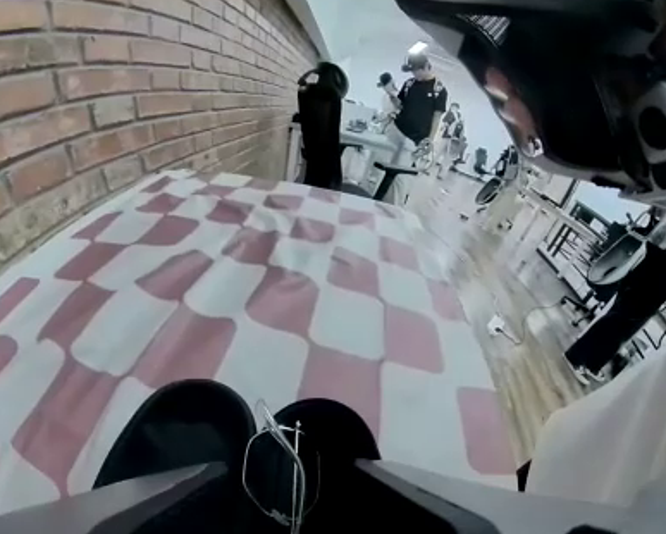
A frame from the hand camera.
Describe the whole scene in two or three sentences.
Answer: A table with a pink and white checkered cloth stands beside a brick wall, and a thin wire-framed object is between the dark gripper fingers in front. Behind it is a bright room with a wooden floor, desks and chairs. Several people are standing in the background.
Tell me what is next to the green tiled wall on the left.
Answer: The wall is reddish brick, not green tile; a cloth-covered table is next to it.
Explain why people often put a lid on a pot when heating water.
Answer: A lid traps heat and steam, so the water boils sooner and uses less energy.
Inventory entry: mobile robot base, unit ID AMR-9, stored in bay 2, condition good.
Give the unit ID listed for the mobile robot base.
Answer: AMR-9
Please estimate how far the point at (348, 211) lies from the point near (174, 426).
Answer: The distance of the point at (348, 211) from the point near (174, 426) is about 447 mm.
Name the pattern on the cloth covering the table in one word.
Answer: Checkered
